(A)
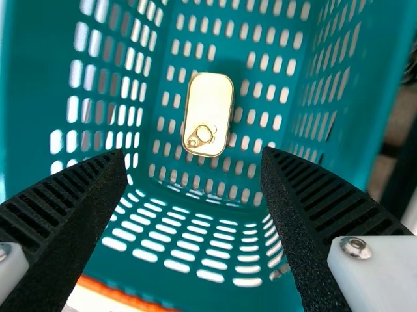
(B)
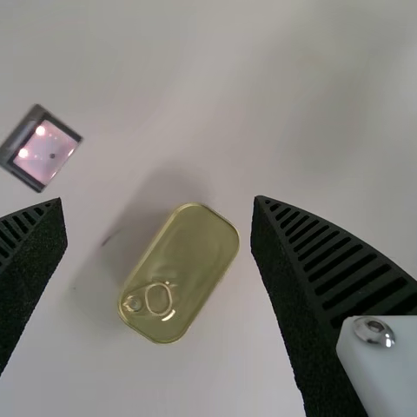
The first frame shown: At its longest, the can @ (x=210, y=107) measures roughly 10 cm.
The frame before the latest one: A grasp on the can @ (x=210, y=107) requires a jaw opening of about 6 cm.
